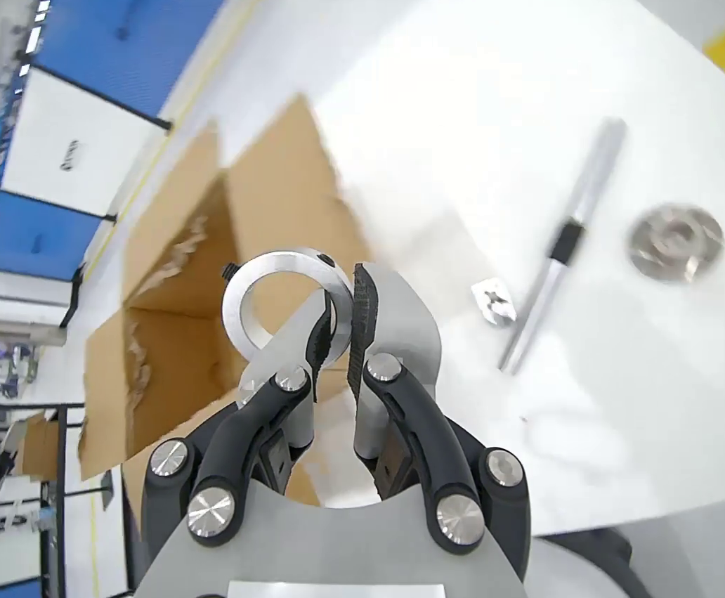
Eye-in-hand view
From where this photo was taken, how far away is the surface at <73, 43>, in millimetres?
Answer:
2018 mm.
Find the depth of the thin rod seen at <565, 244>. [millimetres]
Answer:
281 mm.
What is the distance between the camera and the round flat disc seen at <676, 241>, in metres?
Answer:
0.238 m.
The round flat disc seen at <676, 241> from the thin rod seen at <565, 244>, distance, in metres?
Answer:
0.075 m.
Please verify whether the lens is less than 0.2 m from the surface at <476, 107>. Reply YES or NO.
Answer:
NO.
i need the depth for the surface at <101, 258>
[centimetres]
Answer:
328.5 cm.
